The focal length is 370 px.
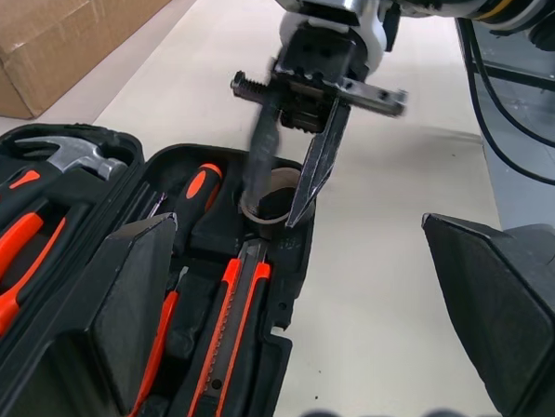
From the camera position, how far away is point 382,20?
22.2cm

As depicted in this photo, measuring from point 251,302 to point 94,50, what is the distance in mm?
390

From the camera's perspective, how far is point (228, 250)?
247 millimetres

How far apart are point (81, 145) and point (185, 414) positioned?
0.23 meters

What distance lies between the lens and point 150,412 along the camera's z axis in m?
0.18

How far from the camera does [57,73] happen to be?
394mm

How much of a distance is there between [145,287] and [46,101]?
1.309 ft

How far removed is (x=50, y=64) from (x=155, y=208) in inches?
9.44

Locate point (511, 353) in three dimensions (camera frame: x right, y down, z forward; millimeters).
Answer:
(43, 27, 68)

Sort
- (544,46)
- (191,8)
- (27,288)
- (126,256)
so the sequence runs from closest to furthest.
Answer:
(126,256)
(27,288)
(544,46)
(191,8)

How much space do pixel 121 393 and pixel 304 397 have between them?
163mm

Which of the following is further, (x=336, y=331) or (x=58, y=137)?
(x=58, y=137)

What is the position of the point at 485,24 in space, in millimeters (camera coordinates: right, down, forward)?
(157, -139, 279)

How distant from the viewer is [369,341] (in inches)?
8.86

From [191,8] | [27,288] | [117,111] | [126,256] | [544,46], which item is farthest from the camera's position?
[191,8]

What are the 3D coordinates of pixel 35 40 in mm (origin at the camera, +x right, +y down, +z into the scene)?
(-241, -168, 361)

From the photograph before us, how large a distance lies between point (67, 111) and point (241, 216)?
0.851 feet

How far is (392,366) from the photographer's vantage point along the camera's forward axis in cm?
21.5

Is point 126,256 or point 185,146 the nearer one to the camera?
point 126,256

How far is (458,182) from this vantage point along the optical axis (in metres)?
0.31

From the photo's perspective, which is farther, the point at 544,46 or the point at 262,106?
the point at 544,46

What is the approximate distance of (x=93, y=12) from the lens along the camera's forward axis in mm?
427

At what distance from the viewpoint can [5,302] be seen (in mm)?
212
